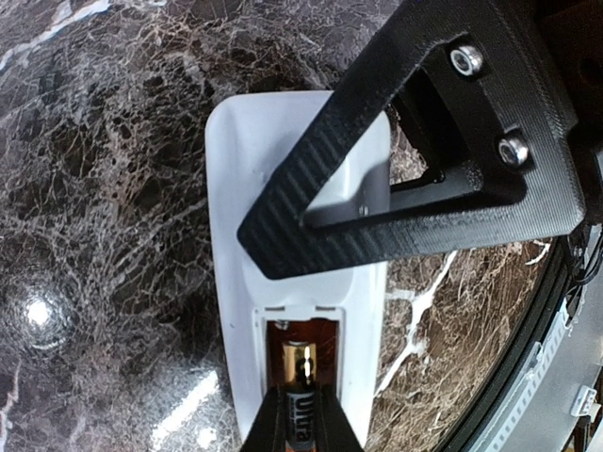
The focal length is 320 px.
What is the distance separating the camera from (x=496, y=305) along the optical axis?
20.0cm

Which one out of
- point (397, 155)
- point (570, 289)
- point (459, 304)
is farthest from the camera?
point (570, 289)

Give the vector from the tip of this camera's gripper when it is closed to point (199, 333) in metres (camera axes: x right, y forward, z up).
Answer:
(-0.040, 0.028, 0.012)

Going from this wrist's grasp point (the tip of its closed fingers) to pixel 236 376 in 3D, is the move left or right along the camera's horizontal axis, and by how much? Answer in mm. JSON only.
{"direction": "left", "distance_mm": 21}

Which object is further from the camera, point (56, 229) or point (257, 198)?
point (56, 229)

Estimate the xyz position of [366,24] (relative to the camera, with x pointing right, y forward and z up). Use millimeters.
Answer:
(39, 148, 109)

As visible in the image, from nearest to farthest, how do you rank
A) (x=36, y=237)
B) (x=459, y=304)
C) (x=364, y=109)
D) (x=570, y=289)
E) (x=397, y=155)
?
1. (x=364, y=109)
2. (x=36, y=237)
3. (x=397, y=155)
4. (x=459, y=304)
5. (x=570, y=289)

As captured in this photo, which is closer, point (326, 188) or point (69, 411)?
point (326, 188)

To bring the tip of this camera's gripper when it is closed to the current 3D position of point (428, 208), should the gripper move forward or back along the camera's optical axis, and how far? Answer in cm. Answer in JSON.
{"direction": "back", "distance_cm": 2.4}

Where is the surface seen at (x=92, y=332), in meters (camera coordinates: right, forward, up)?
(-0.077, 0.104, -0.041)

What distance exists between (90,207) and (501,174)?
0.13 m

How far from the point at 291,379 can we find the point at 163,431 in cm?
7.8

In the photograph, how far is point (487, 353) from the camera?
0.20 m

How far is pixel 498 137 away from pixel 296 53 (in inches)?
4.20

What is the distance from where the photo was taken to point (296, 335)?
8.7cm

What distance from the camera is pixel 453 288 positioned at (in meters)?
0.18

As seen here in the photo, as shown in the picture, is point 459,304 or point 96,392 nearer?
point 96,392

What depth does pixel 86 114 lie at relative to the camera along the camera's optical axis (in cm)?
10.0

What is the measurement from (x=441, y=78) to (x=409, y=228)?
34mm

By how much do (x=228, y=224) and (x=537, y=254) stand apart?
0.898 ft

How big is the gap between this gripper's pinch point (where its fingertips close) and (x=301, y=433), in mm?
12

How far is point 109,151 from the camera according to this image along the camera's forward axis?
0.344 ft

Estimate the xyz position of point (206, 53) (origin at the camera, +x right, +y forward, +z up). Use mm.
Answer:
(-36, 118, 72)

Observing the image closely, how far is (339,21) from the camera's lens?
0.465 feet

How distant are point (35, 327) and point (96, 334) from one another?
0.03 metres

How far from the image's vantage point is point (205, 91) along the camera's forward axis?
0.389ft

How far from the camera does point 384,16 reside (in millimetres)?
154
